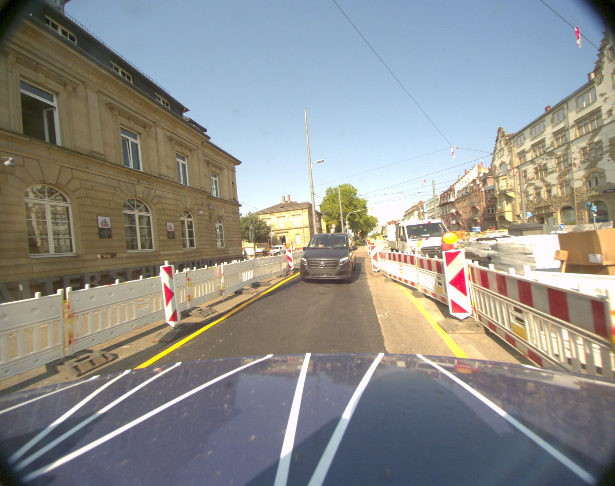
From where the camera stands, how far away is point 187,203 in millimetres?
14446

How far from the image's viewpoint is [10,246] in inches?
279

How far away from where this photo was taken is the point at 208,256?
16041 mm

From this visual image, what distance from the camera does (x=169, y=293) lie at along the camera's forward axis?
3799 millimetres

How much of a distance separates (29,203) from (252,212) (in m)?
37.9

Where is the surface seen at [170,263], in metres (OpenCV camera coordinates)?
(-8.27, 1.08, 12.87)

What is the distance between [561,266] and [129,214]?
1519cm

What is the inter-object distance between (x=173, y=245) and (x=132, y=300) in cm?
1046

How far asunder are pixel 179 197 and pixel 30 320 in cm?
1282

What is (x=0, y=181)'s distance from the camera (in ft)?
23.0

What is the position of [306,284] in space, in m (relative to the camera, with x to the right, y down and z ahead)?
(-0.09, 1.43, 7.98)

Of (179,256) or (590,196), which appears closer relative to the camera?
(179,256)

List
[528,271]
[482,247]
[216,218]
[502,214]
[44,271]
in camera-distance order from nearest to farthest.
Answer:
1. [528,271]
2. [482,247]
3. [44,271]
4. [216,218]
5. [502,214]

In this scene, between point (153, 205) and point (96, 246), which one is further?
point (153, 205)

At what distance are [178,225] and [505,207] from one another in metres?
56.2

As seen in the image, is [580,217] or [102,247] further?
[580,217]

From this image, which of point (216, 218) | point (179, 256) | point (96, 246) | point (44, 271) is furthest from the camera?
point (216, 218)

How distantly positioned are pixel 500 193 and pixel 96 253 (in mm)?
60788

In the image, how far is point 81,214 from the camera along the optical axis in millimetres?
8973

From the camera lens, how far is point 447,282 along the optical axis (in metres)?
3.56

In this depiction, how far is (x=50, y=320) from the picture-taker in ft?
9.74

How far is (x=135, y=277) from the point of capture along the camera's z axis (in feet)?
35.5

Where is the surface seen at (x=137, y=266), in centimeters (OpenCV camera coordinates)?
(-874, 107, 1101)
